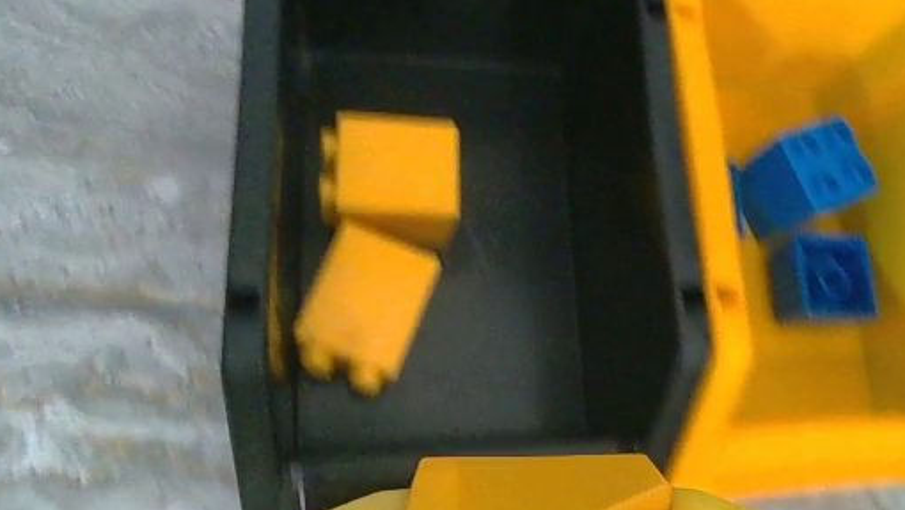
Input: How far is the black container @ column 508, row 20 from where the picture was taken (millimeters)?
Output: 250 millimeters.
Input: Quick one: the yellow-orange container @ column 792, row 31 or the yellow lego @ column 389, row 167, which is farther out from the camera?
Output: The yellow-orange container.
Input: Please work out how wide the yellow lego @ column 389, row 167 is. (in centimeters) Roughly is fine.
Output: 4 centimeters.
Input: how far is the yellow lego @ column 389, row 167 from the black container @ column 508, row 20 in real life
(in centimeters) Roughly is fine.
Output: 7 centimeters.
